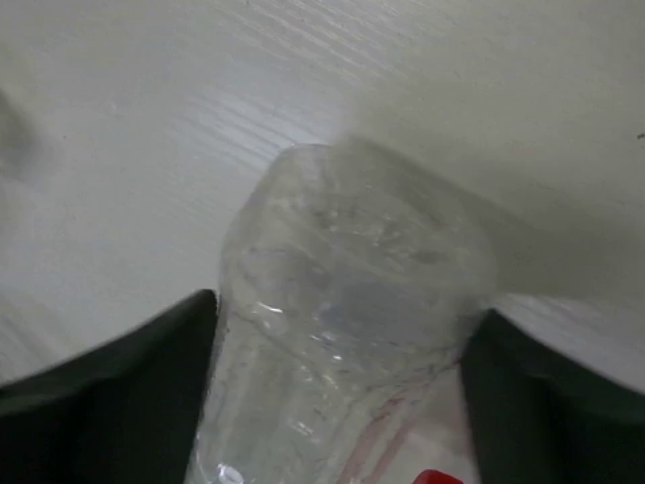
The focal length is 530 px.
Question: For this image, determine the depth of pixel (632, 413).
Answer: About 6.2 centimeters.

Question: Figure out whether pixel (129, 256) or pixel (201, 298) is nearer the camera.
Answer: It looks like pixel (201, 298) is nearer.

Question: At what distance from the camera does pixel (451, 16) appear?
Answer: That's 12.3 centimeters.

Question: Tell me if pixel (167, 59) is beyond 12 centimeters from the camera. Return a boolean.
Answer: True

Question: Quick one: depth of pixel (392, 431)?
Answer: I'd say 17.3 centimeters.

